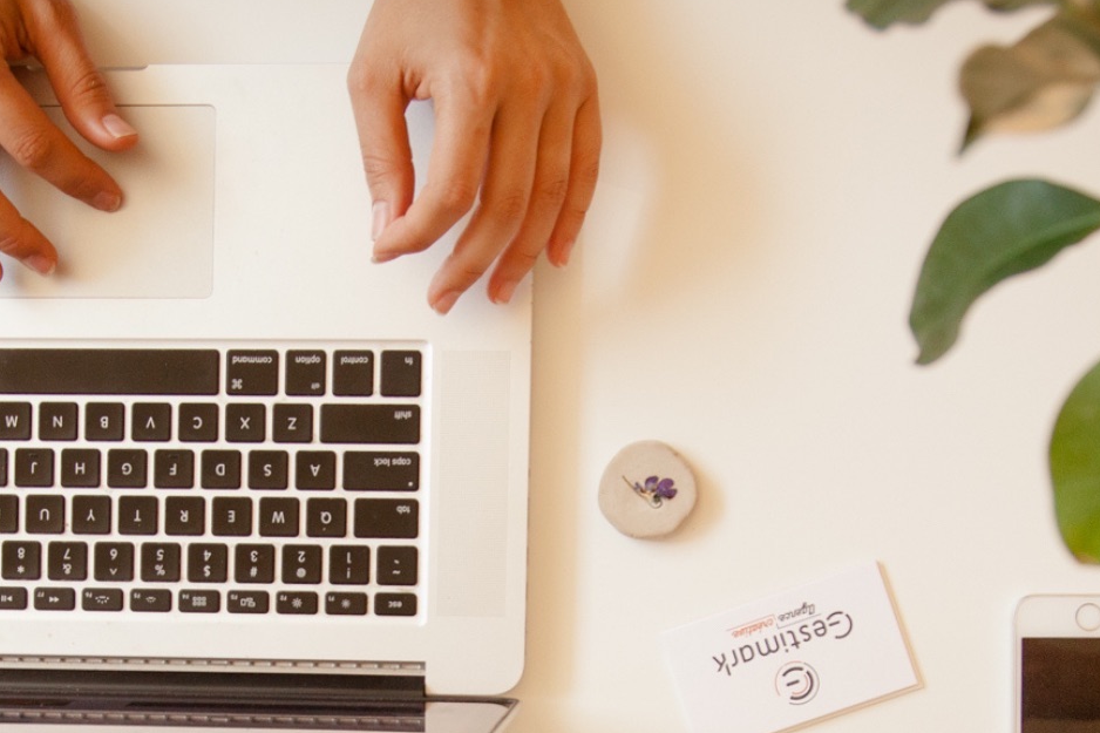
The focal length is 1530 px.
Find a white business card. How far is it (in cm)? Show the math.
Position in the image: (788, 658)
Edge pixels: (680, 698), (897, 620)
Span in pixels = sqrt((897 - 680)^2 + (698 - 620)^2) = 231 px
Actual span ≈ 9.2 cm
Depth = focal length * actual span / span in pixels = 1530 * 9.2 / 231 = 60.9 cm
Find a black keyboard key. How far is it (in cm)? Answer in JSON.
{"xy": [107, 371], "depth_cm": 60.5}
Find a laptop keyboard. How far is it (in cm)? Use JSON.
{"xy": [85, 481], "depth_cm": 60.6}
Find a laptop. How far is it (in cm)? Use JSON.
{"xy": [63, 477], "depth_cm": 60.7}
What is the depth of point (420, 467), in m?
0.598
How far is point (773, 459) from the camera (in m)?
0.606
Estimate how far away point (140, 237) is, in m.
0.605
